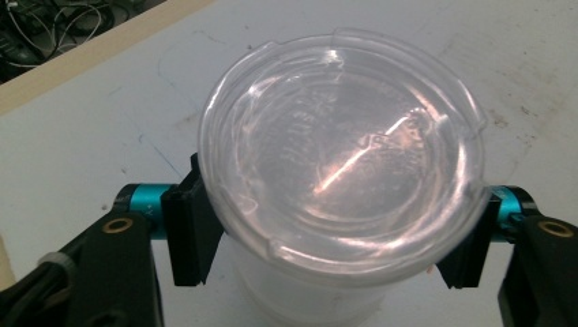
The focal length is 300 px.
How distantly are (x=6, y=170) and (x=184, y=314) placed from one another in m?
0.20

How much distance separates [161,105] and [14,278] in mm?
175

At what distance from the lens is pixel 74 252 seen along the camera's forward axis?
6.6cm

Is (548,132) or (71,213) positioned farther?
(548,132)

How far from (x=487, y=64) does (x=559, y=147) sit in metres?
0.11

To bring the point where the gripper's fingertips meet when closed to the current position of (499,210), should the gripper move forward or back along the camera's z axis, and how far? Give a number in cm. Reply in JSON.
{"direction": "back", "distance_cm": 3.3}

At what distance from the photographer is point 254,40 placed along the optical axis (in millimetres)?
329

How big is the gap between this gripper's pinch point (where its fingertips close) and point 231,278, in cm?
13.8

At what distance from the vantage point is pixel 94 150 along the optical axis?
10.36 inches

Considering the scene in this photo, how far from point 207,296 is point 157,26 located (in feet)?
1.01

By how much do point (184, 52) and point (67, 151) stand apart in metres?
0.15

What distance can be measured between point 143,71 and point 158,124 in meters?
0.07

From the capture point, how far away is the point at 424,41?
1.072 ft

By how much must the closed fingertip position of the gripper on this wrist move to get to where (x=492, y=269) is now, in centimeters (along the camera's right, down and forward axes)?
(14.0, 7.0, 10.2)

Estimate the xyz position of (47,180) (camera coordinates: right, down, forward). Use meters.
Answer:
(-0.206, 0.014, 0.249)

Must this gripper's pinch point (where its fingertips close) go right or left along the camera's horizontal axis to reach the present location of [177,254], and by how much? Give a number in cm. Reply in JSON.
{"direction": "left", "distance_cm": 4.0}

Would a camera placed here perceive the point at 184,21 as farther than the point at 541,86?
Yes

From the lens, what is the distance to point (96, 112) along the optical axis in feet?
0.93

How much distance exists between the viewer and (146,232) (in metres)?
0.07

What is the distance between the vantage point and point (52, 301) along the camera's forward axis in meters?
0.06

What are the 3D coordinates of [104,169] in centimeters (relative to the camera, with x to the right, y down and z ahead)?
(-16.0, 0.5, 25.4)

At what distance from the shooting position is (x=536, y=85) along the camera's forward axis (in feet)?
0.98

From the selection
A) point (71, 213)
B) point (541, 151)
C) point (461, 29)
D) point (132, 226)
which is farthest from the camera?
point (461, 29)

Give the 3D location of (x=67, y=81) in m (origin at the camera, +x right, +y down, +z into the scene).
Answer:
(-0.228, -0.085, 0.302)

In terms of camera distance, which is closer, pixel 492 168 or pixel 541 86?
pixel 492 168

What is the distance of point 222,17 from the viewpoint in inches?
13.66

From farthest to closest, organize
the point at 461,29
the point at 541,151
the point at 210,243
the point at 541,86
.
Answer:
the point at 461,29
the point at 541,86
the point at 541,151
the point at 210,243
